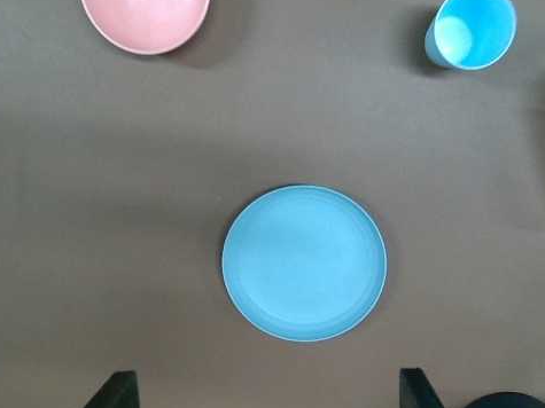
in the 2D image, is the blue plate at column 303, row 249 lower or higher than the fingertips higher
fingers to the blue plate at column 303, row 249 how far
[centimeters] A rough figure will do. 39 cm
